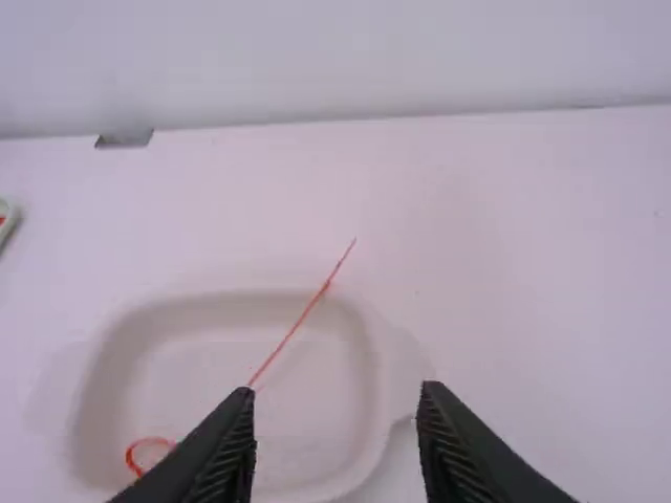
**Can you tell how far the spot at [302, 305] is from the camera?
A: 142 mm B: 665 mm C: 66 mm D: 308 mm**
D

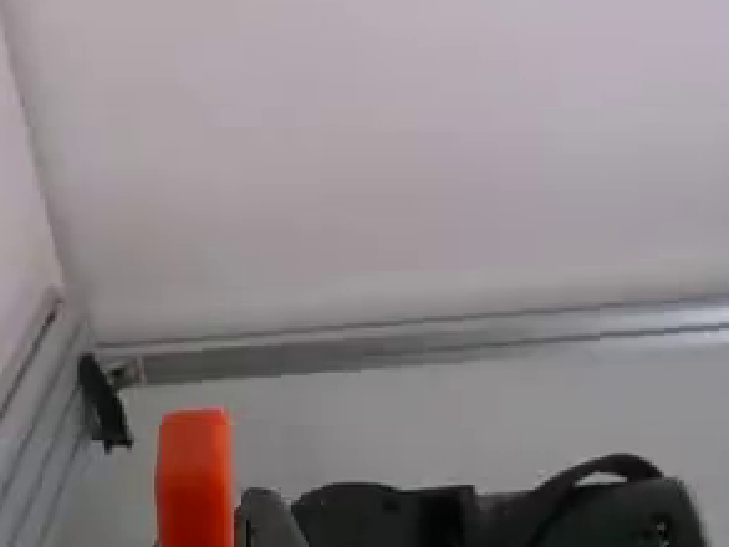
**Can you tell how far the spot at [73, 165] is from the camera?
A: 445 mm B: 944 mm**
B

